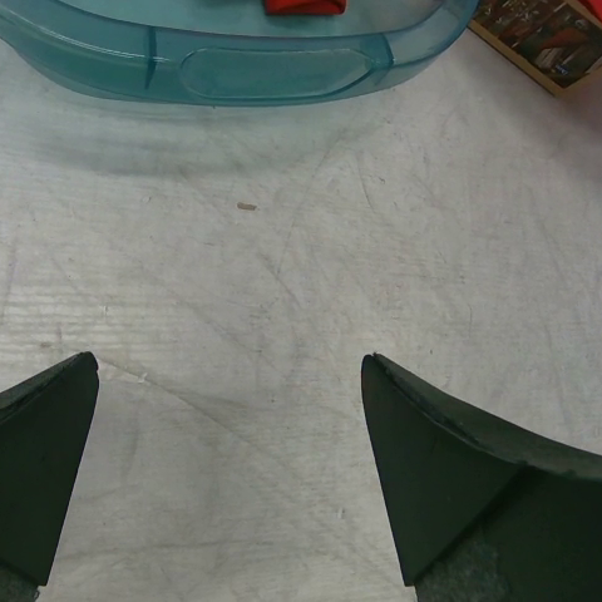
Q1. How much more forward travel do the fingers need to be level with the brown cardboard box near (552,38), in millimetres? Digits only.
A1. 262

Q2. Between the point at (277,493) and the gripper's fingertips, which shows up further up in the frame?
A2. The gripper's fingertips

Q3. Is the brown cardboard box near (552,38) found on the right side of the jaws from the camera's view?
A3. Yes

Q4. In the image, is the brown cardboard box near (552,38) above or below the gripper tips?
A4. Above

